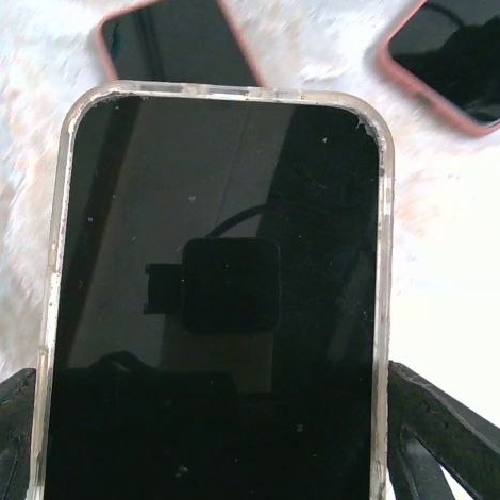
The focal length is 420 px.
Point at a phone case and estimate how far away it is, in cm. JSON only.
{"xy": [118, 89], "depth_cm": 9.7}
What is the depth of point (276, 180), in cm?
9.2
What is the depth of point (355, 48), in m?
0.230
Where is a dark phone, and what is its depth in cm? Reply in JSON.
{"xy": [178, 37], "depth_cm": 22.4}
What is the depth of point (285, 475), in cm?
8.4
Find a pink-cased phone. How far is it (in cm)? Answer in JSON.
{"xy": [106, 61], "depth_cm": 22.2}
